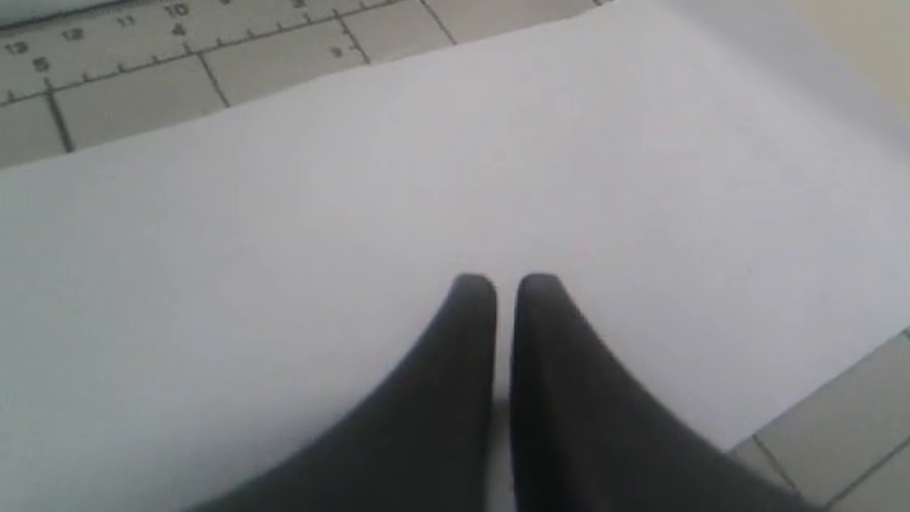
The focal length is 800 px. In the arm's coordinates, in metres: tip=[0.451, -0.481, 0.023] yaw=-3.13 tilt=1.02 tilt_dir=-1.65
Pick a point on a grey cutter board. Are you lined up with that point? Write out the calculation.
Grey cutter board: at (902, 446)
Spot straight below the gripper: (509, 409)
Offset right in the image ~ 0.070 m
Offset up in the image ~ -0.003 m
Image right, in the arm's axes = (cos(yaw), sin(yaw)) = (cos(-3.13), sin(-3.13)) = (-1.000, -0.012)
Image up, in the arm's axes = (-sin(yaw), cos(yaw)) = (0.012, -1.000)
Move = offset right * image right + offset up * image up = 0.070 * (-1.000, -0.012) + (-0.003) * (0.012, -1.000) = (-0.070, 0.002) m
Goal = tip + move = (0.451, -0.481) + (-0.070, 0.002) = (0.381, -0.479) m
Length of the move = sqrt((-0.070)**2 + 0.002**2) = 0.070 m
Lined up (within 0.02 m)? 0.070 >= 0.02, so no
